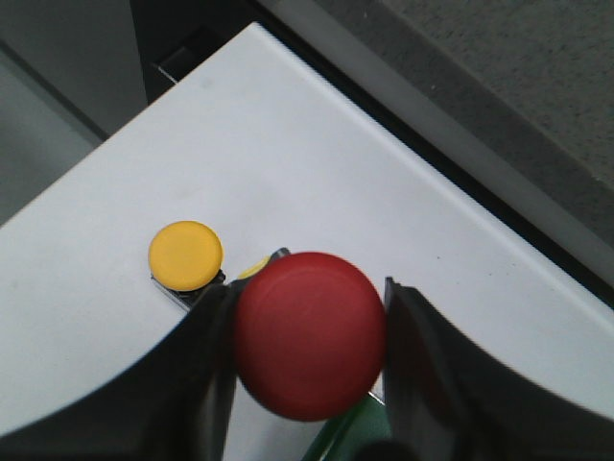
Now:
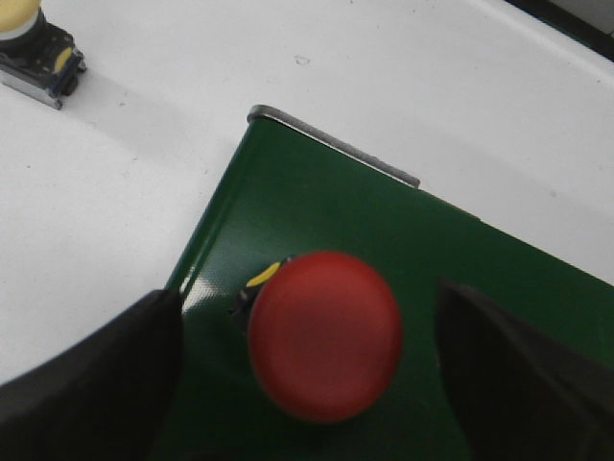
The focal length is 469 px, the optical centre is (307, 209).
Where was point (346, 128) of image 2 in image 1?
hidden
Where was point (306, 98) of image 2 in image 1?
hidden
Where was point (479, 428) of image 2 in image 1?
on the gripper
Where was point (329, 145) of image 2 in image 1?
hidden
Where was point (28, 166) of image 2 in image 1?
hidden
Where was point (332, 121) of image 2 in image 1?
hidden
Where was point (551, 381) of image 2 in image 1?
on the gripper
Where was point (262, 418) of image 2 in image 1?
out of view
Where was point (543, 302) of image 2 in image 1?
out of view
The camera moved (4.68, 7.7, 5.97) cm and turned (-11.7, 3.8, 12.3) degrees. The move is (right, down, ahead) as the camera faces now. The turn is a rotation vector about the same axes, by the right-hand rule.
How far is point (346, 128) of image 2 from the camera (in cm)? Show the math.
Same point in image 1: hidden, so can't triangulate
Estimated depth ≈ 28.6 cm
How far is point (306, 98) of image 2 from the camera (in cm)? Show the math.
Same point in image 1: hidden, so can't triangulate
Estimated depth ≈ 28.6 cm
